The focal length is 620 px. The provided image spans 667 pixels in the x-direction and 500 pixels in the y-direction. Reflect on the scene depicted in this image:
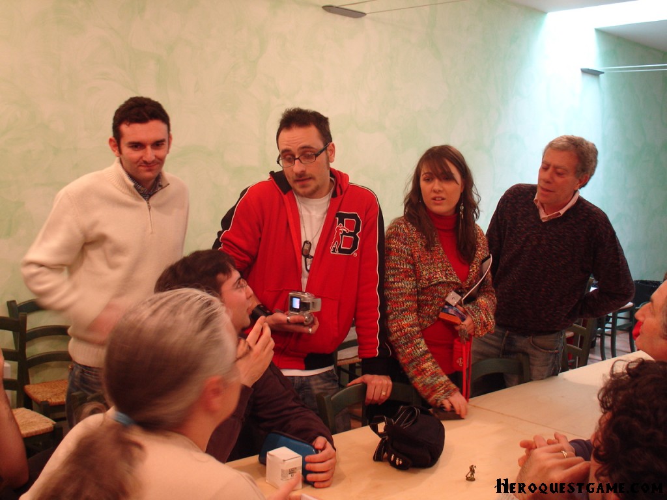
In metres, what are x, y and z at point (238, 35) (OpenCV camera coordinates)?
(-0.62, -1.40, 4.05)

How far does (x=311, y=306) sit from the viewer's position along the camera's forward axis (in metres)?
2.30

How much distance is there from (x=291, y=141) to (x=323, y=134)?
0.47 feet

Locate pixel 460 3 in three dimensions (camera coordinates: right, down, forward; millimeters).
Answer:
(1130, -2187, 5512)

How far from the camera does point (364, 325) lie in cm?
249

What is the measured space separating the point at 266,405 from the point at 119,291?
2.41 feet

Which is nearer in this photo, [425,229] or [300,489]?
[300,489]

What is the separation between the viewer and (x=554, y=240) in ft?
9.67

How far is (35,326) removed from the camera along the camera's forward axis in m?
3.60

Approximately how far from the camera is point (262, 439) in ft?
6.93

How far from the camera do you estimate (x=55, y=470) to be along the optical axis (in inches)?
42.6

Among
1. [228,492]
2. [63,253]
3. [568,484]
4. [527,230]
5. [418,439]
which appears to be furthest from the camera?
[527,230]

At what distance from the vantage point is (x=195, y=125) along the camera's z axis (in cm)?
393

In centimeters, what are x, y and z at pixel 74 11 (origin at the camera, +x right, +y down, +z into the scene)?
(-141, -130, 339)

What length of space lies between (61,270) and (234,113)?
2.08 m

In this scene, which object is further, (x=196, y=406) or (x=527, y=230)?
(x=527, y=230)

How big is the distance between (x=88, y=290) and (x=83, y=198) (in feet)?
1.13

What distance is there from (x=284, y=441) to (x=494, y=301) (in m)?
1.25

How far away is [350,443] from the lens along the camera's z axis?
211cm

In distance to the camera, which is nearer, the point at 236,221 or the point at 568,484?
the point at 568,484

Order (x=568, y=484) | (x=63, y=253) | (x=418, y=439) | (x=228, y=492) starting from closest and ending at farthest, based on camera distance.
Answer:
1. (x=228, y=492)
2. (x=568, y=484)
3. (x=418, y=439)
4. (x=63, y=253)

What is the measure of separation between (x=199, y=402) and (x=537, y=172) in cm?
607

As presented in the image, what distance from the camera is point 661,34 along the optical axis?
694cm
